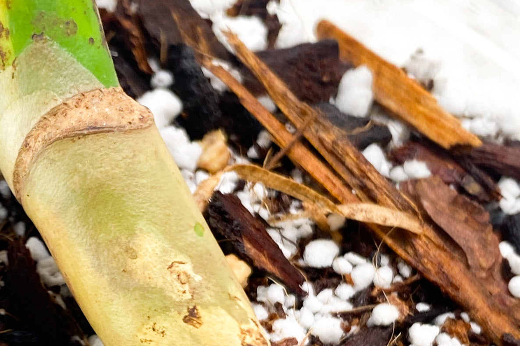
the small wood twig seen at (402, 92) width = 0.5 cm
approx. length of the small wood twig seen at (402, 92) = 2.7 cm
depth of the green stem segment seen at (184, 310) = 9.8 cm
